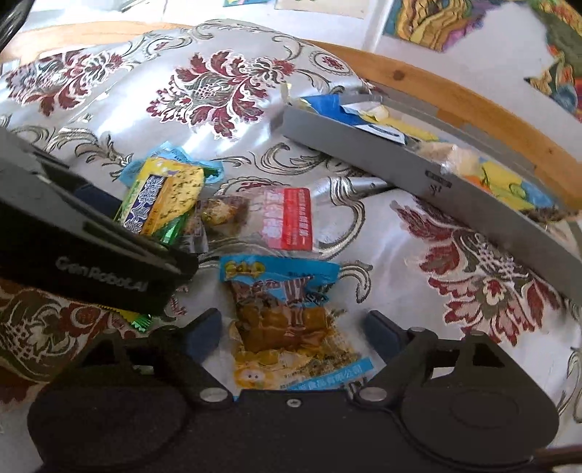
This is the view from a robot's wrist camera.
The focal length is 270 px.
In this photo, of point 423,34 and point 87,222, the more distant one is point 423,34.
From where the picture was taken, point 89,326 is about 11.8 cm away.
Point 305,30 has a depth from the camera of 48.8 cm.
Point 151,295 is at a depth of 8.5 cm.
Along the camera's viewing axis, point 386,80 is 38.8 cm out.
